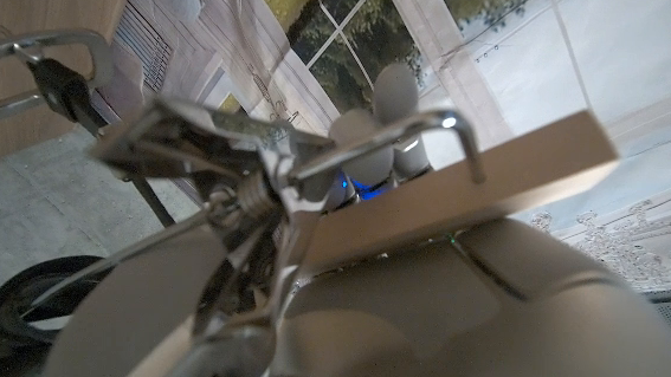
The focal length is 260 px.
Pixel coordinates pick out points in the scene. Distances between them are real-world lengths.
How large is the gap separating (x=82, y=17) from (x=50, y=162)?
0.411 m

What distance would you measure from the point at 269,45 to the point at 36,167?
665 millimetres

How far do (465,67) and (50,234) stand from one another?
89.0 centimetres

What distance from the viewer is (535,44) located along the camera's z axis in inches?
10.70

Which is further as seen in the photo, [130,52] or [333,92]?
[130,52]

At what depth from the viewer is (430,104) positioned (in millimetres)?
334

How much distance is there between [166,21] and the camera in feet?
1.606

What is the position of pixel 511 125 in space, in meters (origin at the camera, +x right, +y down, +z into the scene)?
(0.221, -0.072, 0.330)

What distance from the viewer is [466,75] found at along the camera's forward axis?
303 mm

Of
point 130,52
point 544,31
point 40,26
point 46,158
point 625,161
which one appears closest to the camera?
point 544,31

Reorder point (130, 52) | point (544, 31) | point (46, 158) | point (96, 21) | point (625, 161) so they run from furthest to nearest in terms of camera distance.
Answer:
1. point (46, 158)
2. point (130, 52)
3. point (96, 21)
4. point (625, 161)
5. point (544, 31)

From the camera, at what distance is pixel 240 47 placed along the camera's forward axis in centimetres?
47.2

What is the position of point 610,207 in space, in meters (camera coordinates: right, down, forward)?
(0.375, 0.024, 0.357)

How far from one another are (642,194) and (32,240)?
1.100m

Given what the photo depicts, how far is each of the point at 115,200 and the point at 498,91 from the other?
2.963ft

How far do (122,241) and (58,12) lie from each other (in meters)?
0.502

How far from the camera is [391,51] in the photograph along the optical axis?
1.086ft

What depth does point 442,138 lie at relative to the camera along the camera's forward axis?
356 millimetres

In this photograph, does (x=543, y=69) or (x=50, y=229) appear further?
(x=50, y=229)

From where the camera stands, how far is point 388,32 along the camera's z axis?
0.322m

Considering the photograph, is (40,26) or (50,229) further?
(50,229)

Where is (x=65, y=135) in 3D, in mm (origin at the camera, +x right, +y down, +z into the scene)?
(-703, -127, 694)

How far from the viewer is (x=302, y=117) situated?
459 mm
